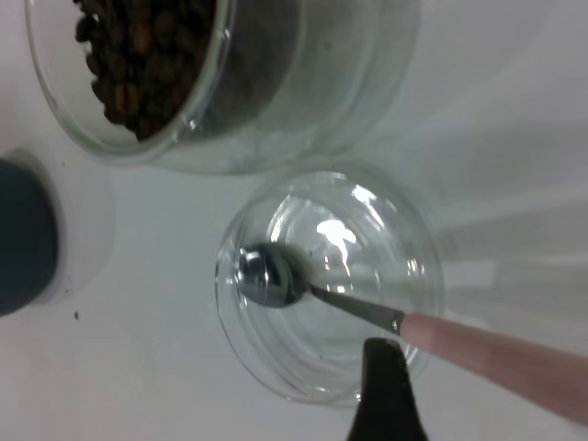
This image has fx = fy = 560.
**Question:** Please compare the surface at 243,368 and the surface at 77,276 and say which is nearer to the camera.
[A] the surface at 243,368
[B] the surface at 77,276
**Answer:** A

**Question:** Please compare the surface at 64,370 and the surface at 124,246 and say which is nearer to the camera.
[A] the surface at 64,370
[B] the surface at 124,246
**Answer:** B

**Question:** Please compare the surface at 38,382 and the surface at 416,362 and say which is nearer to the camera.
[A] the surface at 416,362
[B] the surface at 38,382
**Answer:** A

